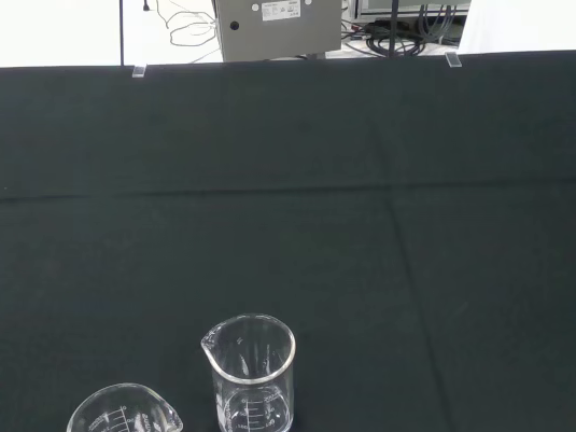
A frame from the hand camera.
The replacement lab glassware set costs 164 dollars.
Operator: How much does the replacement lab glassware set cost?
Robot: The replacement lab glassware set costs 164 dollars.
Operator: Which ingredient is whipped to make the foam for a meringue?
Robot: Egg whites
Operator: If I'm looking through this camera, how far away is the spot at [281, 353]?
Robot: About 0.516 m from the camera.
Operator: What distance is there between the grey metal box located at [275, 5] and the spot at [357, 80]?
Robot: Roughly 1.119 m in a straight line.
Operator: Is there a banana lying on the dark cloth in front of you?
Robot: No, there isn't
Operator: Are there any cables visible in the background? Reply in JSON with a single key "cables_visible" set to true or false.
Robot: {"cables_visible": true}
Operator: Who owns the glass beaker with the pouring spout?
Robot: Can't tell from the photo
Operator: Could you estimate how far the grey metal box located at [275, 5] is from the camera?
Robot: 2.027 m or so.
